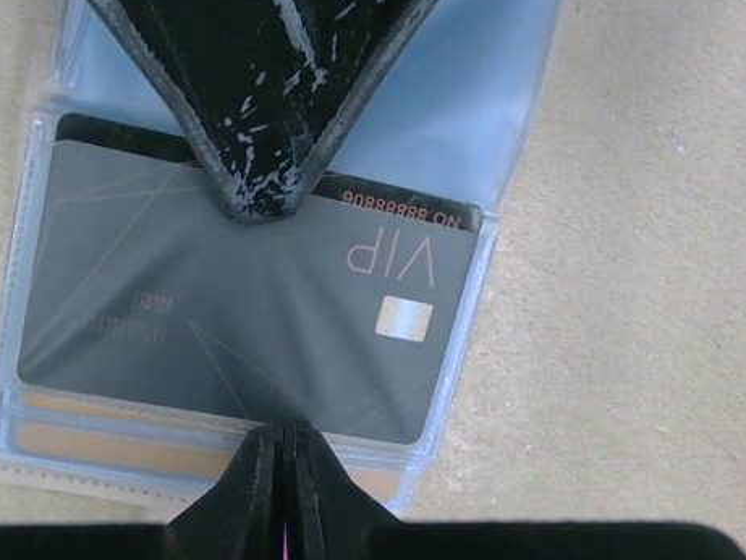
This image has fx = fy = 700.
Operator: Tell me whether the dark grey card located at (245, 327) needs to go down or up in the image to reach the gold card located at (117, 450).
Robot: down
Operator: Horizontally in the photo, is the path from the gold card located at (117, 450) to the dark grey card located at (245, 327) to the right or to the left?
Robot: right
